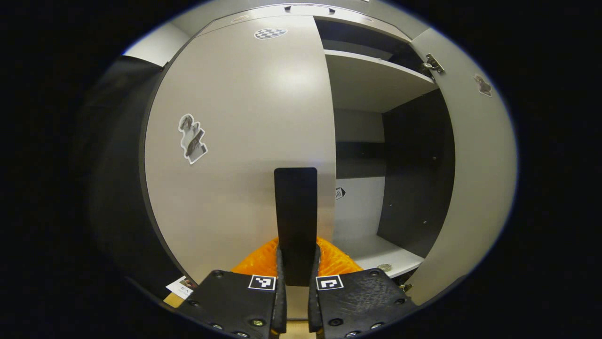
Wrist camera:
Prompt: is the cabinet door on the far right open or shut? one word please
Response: open

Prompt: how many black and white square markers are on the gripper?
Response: there are two square markers on the gripper.

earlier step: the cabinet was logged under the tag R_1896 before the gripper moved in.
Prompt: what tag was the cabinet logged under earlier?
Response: it was logged under the tag R_1896.

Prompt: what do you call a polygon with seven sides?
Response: a heptagon

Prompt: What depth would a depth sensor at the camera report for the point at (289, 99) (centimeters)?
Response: 14.0 cm

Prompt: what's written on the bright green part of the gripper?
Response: the bright part is orange, not green

